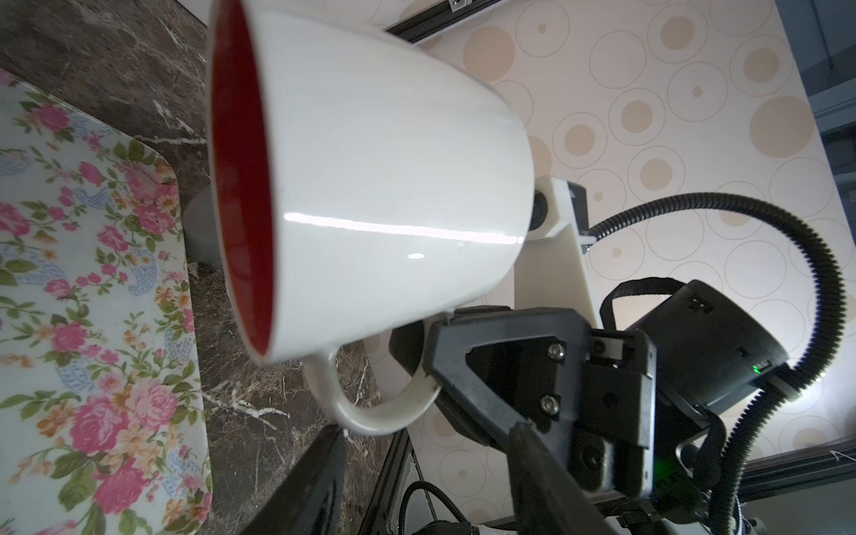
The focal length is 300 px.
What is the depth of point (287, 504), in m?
0.063
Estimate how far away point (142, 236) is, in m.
0.252
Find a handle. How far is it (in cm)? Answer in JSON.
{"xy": [376, 420], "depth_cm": 9.1}
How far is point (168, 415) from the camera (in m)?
0.228
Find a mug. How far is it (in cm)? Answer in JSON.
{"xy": [370, 154], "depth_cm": 6.0}
